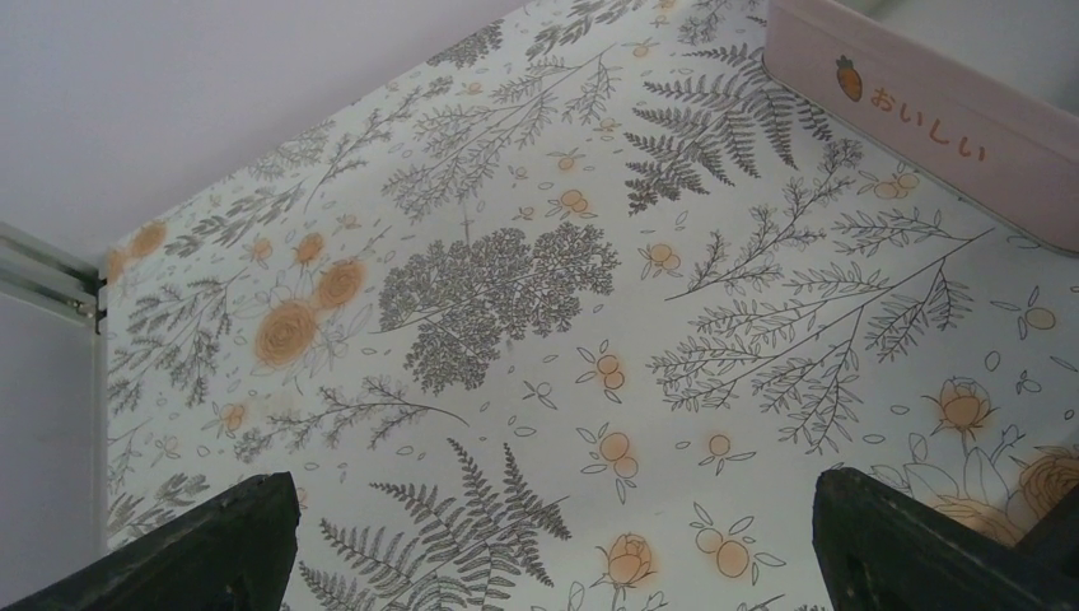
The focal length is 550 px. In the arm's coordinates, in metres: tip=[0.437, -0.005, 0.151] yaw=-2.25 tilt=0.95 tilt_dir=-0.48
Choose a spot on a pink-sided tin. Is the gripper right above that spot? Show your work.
Pink-sided tin: pixel (994, 140)
Where the gripper would land: (647, 552)
Gap right in the picture ≈ 0.150 m
Gap up in the picture ≈ 0.139 m
Picture right, in the arm's axes = (cos(yaw), sin(yaw)) = (cos(-2.25), sin(-2.25)) = (-0.628, -0.778)
Picture up, in the arm's axes = (-sin(yaw), cos(yaw)) = (0.778, -0.628)
Move = gap right × picture right + gap up × picture up = 0.150 × (-0.628, -0.778) + 0.139 × (0.778, -0.628) = (0.014, -0.204) m
Target = tip + move = (0.437, -0.005) + (0.014, -0.204) = (0.451, -0.209) m
Distance to move = √(0.014² + (-0.204)²) = 0.204 m
Lined up (within 0.02 m)? 0.204 ≥ 0.02, so no
